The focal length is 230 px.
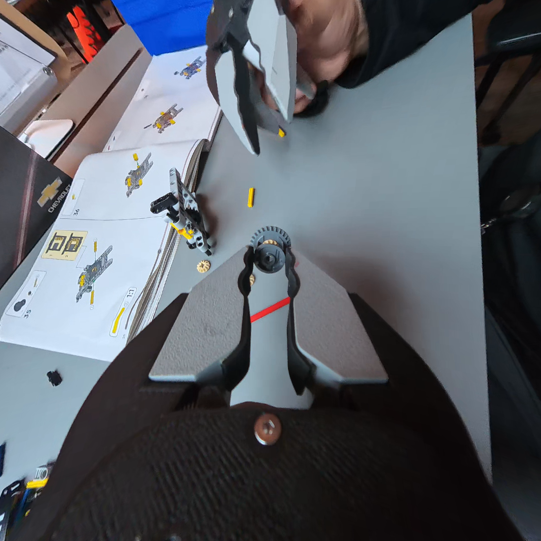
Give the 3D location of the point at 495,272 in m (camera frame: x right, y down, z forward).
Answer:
(0.211, 0.002, 0.213)

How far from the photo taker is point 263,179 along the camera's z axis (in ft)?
0.801

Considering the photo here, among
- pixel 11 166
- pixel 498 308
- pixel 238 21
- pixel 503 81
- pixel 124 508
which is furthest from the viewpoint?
pixel 503 81

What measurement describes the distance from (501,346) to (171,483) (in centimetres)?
29.4

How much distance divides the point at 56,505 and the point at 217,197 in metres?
0.243

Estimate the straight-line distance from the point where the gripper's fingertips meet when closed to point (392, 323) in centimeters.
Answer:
9.9

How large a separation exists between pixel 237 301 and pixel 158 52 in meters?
0.607

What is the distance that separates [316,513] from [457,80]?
1.154 ft

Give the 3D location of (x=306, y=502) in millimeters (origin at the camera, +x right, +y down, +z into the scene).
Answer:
(6, 41, 40)

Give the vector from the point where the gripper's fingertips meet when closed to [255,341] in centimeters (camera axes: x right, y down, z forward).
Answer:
(-1.1, 7.0, 2.4)

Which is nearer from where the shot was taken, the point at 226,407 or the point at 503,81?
the point at 226,407

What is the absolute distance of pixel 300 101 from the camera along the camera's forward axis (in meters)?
0.237

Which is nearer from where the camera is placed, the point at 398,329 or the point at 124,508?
the point at 124,508

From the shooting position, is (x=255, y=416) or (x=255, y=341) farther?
(x=255, y=341)

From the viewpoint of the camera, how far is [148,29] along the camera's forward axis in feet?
1.359

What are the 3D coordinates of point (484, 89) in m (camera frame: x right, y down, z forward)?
(0.664, -0.560, 0.704)

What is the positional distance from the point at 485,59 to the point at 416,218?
138.2 cm

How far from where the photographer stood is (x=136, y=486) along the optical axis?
4.2 cm

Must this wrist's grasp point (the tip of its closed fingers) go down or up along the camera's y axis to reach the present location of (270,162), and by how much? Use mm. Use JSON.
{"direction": "up", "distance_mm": 104}

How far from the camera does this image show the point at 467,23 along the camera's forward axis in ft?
0.848

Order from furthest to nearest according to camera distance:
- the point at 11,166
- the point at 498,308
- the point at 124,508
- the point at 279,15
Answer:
the point at 11,166 > the point at 498,308 > the point at 279,15 > the point at 124,508

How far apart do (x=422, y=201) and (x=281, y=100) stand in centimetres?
13.6

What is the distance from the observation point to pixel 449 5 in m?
0.246

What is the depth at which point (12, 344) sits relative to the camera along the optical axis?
0.239m

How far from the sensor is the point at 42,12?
1250 millimetres

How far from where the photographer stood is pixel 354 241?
18.9 centimetres

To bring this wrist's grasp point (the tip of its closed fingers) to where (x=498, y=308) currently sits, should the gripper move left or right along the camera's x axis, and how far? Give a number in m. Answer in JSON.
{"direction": "right", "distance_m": 0.217}
